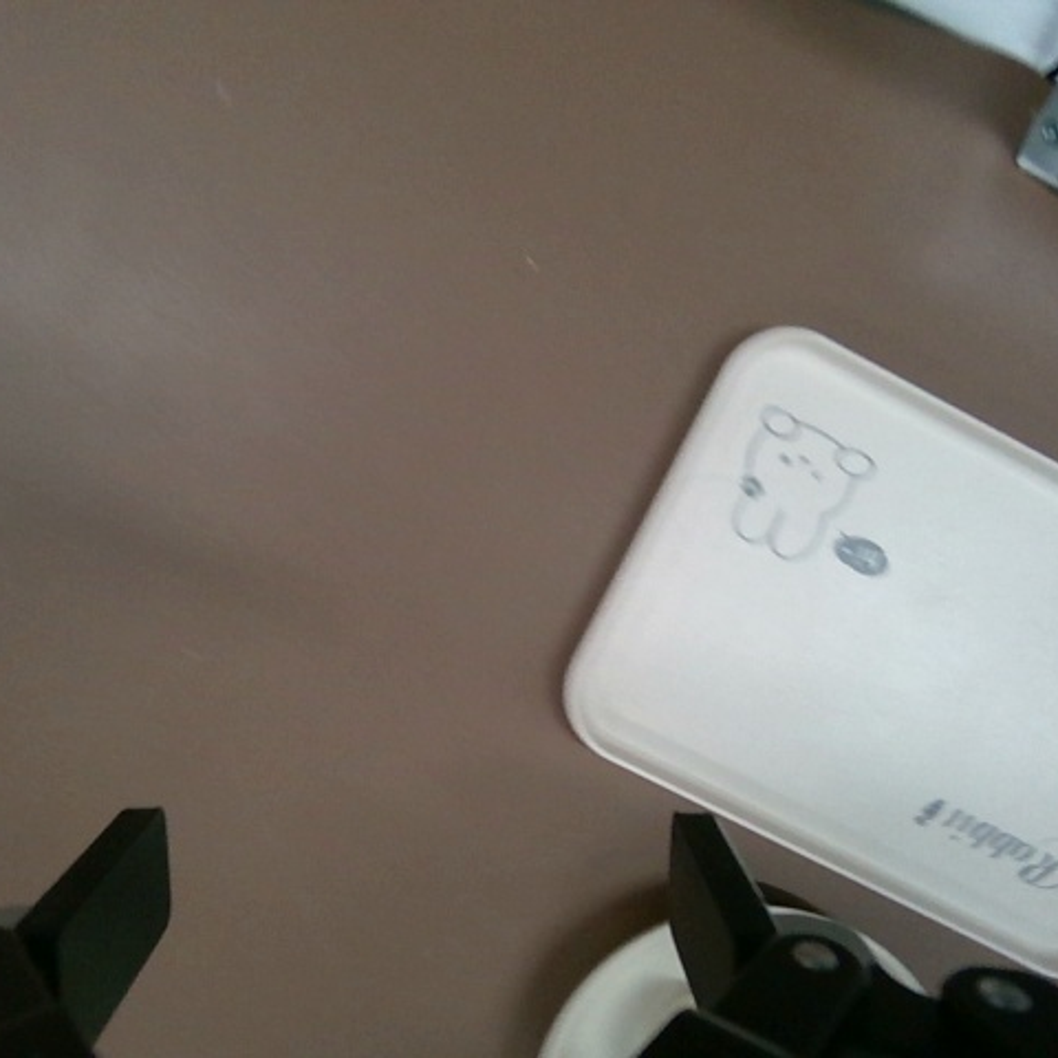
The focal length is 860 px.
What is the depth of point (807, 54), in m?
0.399
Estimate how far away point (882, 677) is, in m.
0.410
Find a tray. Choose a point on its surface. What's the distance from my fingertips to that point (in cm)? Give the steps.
Where the fingertips would meet: pixel (418, 861), depth ≈ 16.4 cm
Tray: pixel (907, 686), depth ≈ 41.0 cm
Ahead = object depth − fingertip depth = 41.0 − 16.4 = 24.6 cm
Right of the fingertips ≈ 22.0 cm
Down from the fingertips ≈ 0.9 cm
Distance = √(ahead² + right² + down²) = √(24.6² + 22.0² + 0.9²) = 33.0 cm
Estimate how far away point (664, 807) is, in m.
0.414
